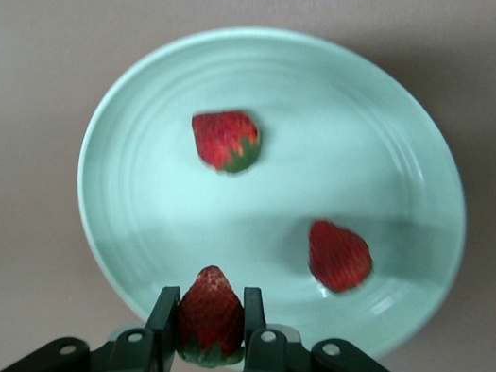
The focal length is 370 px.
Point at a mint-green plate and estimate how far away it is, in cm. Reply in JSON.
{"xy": [355, 156], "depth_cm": 18.2}
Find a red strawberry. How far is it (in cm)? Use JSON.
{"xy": [340, 262], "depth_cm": 18.3}
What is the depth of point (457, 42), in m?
0.158
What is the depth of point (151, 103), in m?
0.191
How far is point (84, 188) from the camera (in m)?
0.199
